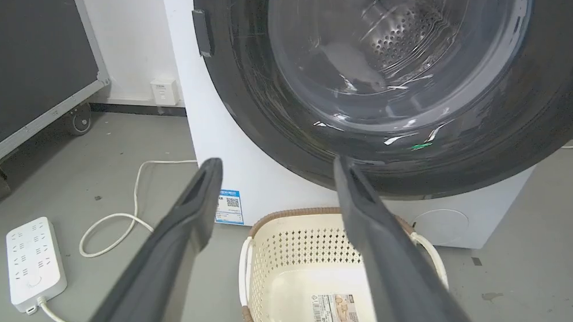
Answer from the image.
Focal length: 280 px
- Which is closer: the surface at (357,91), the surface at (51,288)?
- the surface at (357,91)
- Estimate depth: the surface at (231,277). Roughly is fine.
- 0.60 m
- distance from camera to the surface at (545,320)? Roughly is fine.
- 0.52 m
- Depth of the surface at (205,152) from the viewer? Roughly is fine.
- 0.55 m
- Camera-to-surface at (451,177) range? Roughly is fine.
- 0.43 m
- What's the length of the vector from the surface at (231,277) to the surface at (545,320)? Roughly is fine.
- 0.61 m
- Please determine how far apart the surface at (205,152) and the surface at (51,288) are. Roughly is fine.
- 0.43 m
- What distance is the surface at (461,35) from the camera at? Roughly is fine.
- 0.39 m
